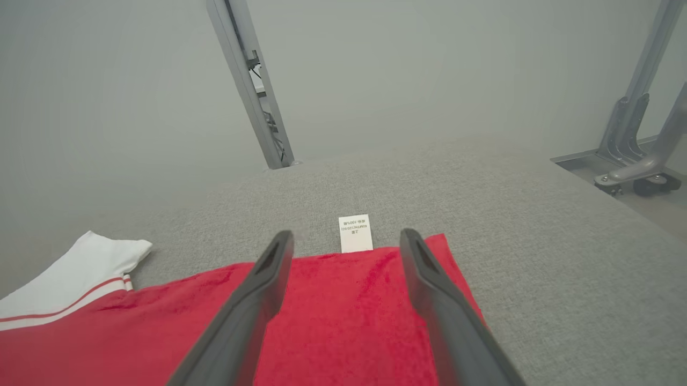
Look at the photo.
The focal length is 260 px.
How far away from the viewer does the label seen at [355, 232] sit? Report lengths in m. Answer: 0.206
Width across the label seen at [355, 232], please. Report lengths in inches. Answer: 1.0
